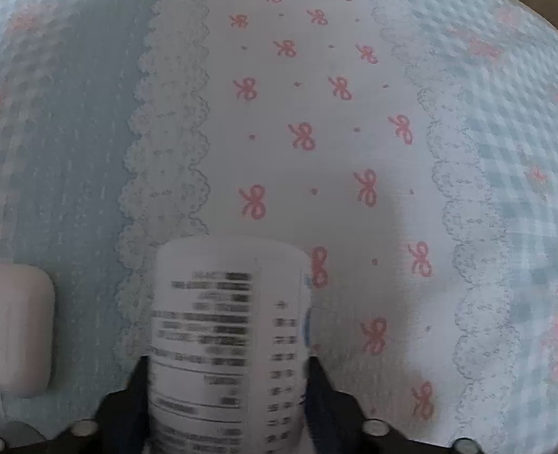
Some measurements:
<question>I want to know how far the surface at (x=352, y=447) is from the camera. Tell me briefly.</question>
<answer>0.065 m from the camera.</answer>
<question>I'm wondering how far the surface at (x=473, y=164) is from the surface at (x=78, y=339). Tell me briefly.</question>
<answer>approx 0.204 m</answer>
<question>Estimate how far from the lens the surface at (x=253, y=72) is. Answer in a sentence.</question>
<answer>Its depth is about 0.153 m.</answer>
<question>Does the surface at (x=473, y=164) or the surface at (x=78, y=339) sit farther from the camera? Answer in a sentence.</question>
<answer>It would be the surface at (x=473, y=164).</answer>
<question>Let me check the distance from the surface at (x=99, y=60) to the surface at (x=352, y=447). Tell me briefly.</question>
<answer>Somewhere around 0.215 m.</answer>
